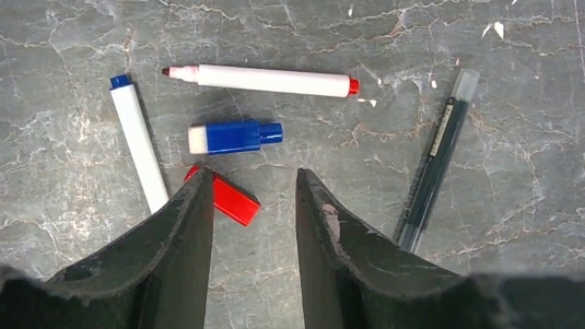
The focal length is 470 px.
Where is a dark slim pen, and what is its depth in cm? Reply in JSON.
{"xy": [414, 219], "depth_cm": 22.5}
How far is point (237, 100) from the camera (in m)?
0.212
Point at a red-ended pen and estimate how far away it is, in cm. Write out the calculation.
Position in the image: (338, 85)
Endpoints: (162, 72), (358, 87)
Size in the image = √((358 − 162)² + (87 − 72)²) = 197 px
Physical size ≈ 8.6 cm
Distance = focal length × physical size ÷ size in the image = 470 × 8.6 ÷ 197 = 20.5 cm
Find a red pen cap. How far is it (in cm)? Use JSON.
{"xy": [234, 202], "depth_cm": 20.3}
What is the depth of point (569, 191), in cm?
24.1
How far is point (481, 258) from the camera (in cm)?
23.7
